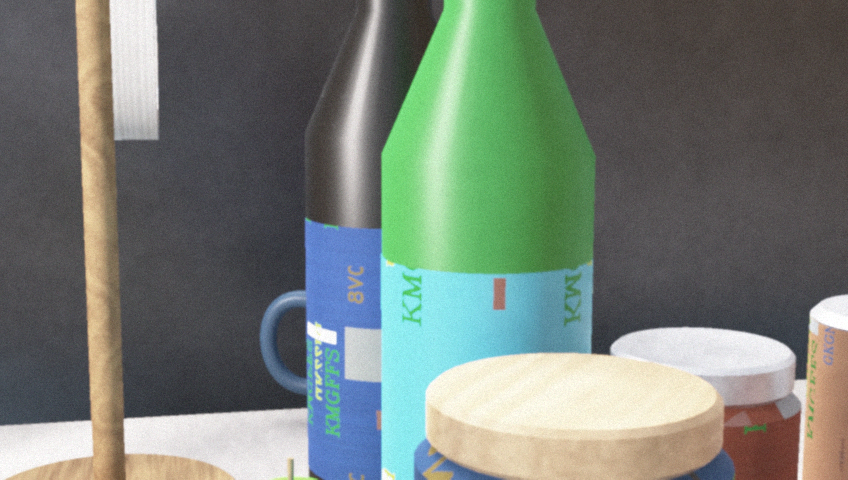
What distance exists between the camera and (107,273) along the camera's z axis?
0.61m

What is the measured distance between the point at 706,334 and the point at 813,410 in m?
0.09

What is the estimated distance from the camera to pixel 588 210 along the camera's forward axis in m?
0.47

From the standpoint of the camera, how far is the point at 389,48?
21.53 inches

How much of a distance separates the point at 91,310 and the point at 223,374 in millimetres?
328

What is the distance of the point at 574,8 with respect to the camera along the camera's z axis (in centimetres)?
94.4

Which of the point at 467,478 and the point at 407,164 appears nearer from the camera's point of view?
the point at 467,478

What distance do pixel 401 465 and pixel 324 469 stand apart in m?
0.11

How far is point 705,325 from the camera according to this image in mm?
1004

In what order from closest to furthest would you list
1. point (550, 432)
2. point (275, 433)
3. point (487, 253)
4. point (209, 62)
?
point (550, 432) → point (487, 253) → point (275, 433) → point (209, 62)

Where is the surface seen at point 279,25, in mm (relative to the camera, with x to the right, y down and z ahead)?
(-97, -144, 902)

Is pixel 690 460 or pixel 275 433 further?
pixel 275 433

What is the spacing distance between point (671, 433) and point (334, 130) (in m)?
0.25

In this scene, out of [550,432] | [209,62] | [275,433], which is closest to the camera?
[550,432]

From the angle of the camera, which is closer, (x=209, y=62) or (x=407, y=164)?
(x=407, y=164)

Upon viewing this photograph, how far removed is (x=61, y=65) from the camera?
2.875 feet

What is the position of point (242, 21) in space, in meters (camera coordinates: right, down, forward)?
(-0.121, -0.145, 0.897)

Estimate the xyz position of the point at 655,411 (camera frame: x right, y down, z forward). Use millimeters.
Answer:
(60, 44, 349)

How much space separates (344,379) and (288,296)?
8.86 inches

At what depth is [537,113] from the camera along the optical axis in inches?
17.75

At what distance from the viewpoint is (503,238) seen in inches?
17.58

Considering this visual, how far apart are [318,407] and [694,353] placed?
163 mm

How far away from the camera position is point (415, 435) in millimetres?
467
